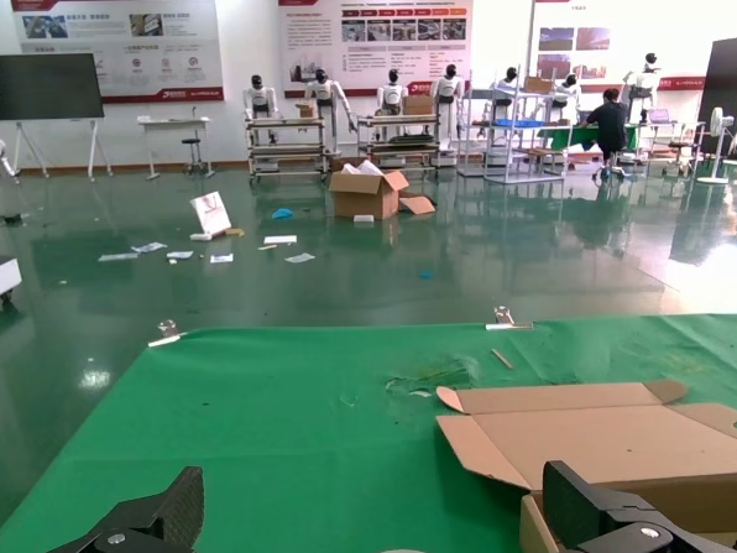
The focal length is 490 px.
[request] Checking: how far is the surface at x=479, y=344 from my camera right now? (Unit: feet)
[reply] 2.5
[request] Which is nearer in depth, the surface at x=459, y=142 or the surface at x=108, y=360?
[reply] surface at x=108, y=360
[request] Depth estimate for the surface at x=302, y=281, please. (Unit: feet)
[reply] 9.5
[request] Can you see whether the surface at x=79, y=390 or the surface at x=327, y=61 is farther from the camera?
[reply] surface at x=327, y=61
[request] Find the depth of the surface at x=465, y=76. (Unit: feet)
[reply] 18.5
[request] Calculate the distance from the surface at x=459, y=142 to the surface at x=302, y=281. (Unit: feet)
[reply] 12.0
